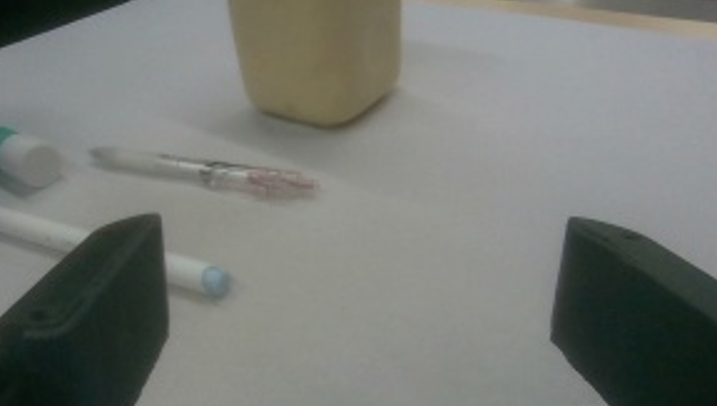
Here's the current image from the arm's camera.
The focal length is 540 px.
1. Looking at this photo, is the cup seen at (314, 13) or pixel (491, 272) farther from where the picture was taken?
the cup seen at (314, 13)
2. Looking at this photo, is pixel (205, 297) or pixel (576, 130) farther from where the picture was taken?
pixel (576, 130)
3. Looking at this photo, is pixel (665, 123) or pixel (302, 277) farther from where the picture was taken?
pixel (665, 123)
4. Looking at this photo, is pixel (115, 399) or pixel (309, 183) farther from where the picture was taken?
pixel (309, 183)
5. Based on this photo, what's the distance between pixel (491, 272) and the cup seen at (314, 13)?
0.154 meters
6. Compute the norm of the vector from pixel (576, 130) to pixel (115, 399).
0.296 meters
